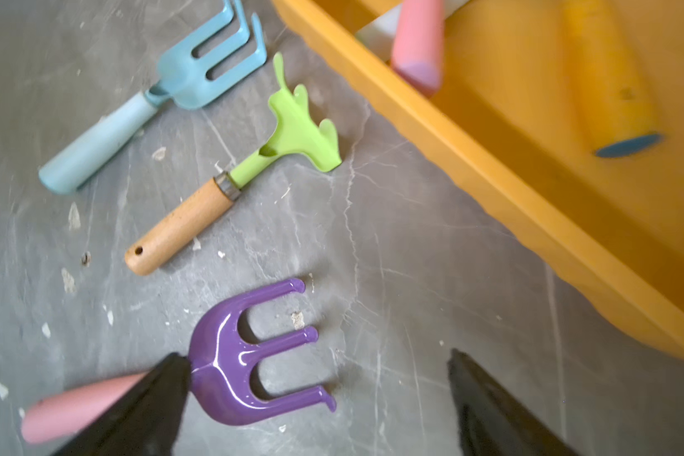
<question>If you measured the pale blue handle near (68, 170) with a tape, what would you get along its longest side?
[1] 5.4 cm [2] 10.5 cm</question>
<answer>2</answer>
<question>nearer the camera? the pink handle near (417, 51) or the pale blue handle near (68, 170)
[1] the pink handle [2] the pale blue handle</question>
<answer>1</answer>
